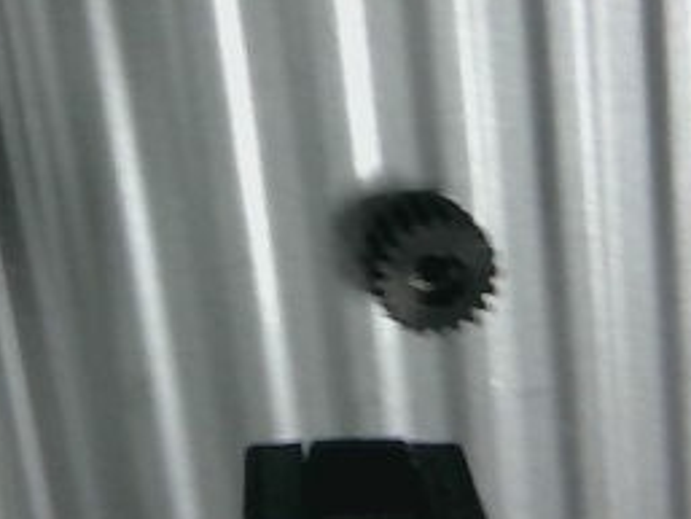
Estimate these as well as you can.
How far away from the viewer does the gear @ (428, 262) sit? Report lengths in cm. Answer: 20.7 cm
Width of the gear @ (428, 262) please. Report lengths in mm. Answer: 22 mm
